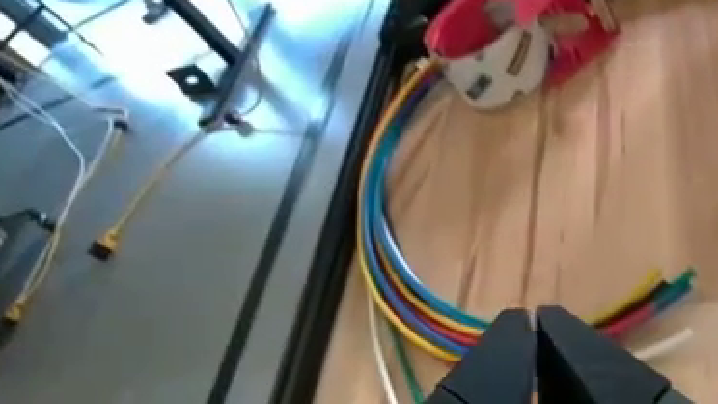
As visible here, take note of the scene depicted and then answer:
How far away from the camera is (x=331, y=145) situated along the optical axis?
2183mm

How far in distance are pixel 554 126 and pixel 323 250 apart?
0.190 meters

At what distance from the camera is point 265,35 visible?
3.070 m

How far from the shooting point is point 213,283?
208.7cm

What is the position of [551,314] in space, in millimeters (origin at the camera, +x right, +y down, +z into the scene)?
(31, 18, 97)

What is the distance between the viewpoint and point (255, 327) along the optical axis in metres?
1.830

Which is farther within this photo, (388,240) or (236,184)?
(236,184)

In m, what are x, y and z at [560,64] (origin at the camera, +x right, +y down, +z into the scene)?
(0.148, -0.101, 0.447)

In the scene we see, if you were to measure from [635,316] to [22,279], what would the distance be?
3.013 m

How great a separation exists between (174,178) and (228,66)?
0.599 metres

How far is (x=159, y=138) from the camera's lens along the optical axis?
10.008 feet

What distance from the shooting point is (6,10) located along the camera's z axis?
426.0cm

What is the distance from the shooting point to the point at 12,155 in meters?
4.046

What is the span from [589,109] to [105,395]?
6.607ft

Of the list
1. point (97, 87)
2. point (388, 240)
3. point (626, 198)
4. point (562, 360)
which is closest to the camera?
point (562, 360)

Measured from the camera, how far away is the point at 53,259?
2916 mm

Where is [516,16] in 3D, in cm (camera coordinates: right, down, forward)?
(11.0, -13.0, 43.1)

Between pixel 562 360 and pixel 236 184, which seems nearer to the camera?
pixel 562 360

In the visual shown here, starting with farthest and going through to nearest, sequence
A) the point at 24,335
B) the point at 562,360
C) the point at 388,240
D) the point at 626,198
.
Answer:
the point at 24,335 > the point at 388,240 > the point at 626,198 > the point at 562,360

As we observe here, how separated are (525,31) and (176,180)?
2409 mm

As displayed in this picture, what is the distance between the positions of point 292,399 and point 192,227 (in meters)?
2.064

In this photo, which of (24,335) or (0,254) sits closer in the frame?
(24,335)

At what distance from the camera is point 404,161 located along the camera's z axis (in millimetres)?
502
